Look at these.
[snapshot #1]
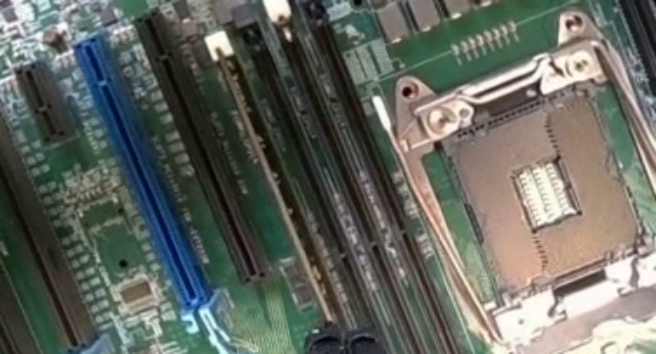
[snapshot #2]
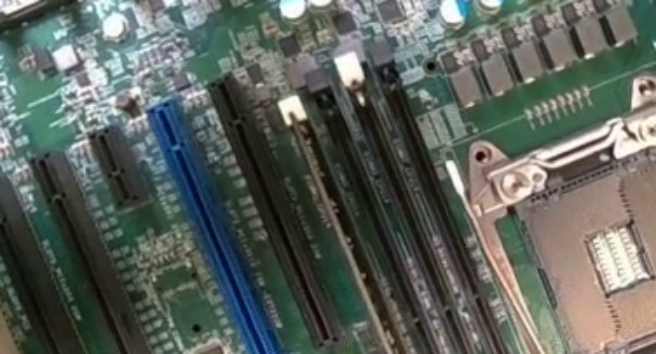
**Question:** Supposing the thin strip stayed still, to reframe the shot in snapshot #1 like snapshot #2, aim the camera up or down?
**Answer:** up

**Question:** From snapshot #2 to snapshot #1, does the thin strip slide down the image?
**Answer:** no

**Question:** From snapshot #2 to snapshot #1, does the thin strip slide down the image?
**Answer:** no

